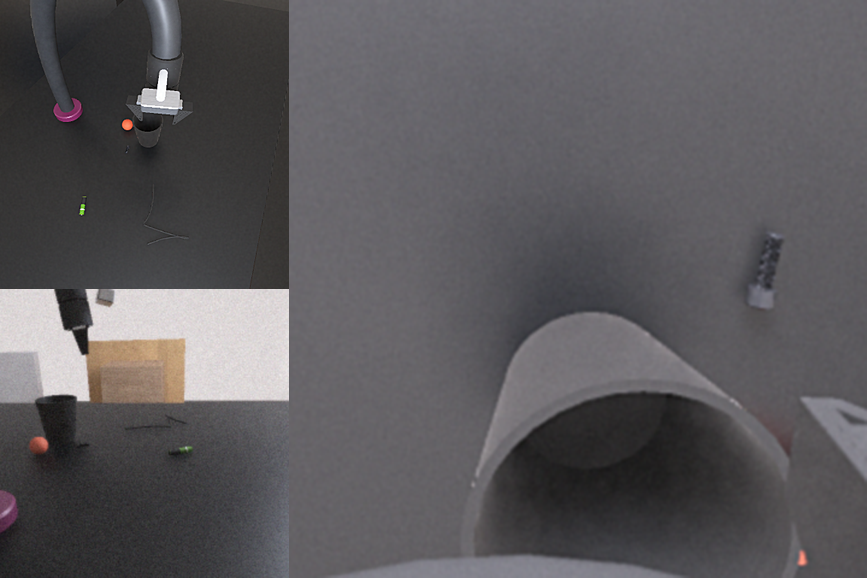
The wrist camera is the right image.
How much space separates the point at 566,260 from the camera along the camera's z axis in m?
0.28

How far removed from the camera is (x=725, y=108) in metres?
0.27

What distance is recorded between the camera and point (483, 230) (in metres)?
0.27

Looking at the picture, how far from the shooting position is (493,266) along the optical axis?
273 millimetres

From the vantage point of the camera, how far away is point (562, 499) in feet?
0.90

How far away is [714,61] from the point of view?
263mm
